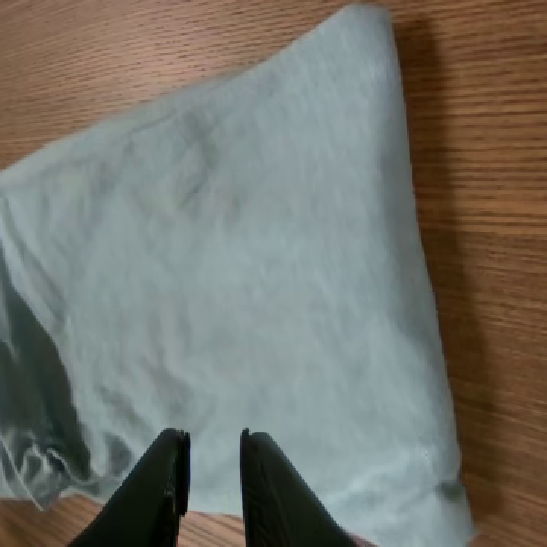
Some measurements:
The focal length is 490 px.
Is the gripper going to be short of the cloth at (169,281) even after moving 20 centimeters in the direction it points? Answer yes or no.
no
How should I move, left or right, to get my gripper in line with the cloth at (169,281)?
left
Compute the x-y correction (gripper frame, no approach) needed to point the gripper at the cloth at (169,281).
left by 2.1 centimeters, then down by 2.5 centimeters
